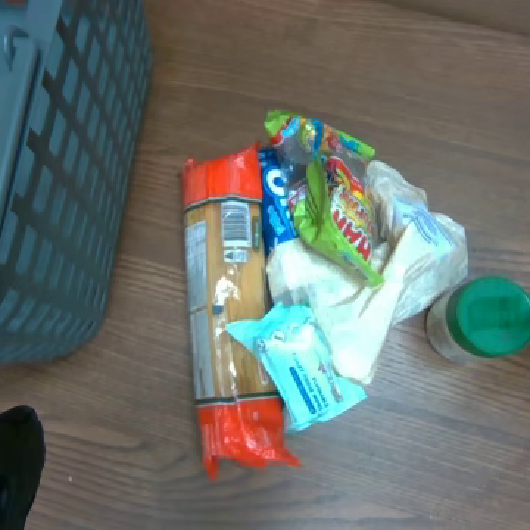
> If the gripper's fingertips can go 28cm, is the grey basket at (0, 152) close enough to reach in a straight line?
yes
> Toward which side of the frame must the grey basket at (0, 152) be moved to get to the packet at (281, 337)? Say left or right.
right
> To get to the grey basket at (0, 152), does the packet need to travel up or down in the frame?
up
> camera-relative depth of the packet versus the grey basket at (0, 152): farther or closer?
farther
